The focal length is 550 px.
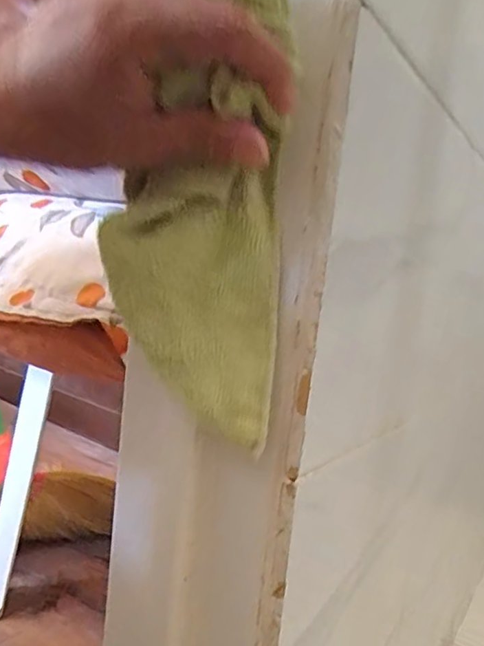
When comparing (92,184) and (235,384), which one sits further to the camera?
(92,184)

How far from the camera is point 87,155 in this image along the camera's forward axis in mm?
234

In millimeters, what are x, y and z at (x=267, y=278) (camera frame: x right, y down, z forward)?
(11, -19, 243)

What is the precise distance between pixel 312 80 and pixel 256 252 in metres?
0.075

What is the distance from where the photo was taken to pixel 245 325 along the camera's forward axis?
245mm

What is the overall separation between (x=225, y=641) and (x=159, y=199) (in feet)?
0.696

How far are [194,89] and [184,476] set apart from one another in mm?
176

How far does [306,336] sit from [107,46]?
0.130 meters

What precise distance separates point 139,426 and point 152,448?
1.3cm

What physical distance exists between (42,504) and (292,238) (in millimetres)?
719

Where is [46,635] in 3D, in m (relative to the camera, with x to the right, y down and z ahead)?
(-0.237, 0.380, 0.662)

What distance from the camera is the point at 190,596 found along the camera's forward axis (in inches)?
10.77

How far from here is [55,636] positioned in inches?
25.96

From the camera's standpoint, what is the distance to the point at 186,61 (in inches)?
8.12

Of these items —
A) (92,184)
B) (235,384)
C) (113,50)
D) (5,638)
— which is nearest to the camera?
(113,50)

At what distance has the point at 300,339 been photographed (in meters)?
0.240

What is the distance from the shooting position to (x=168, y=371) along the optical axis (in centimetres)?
24.8

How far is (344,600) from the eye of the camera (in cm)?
32.2

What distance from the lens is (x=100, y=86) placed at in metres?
0.208

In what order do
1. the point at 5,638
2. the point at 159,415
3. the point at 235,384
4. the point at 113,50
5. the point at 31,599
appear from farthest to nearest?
the point at 31,599 → the point at 5,638 → the point at 159,415 → the point at 235,384 → the point at 113,50

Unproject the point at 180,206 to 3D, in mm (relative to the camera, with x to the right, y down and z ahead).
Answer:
(-25, -49, 239)

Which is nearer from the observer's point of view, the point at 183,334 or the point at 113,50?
the point at 113,50

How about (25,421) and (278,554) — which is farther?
(25,421)
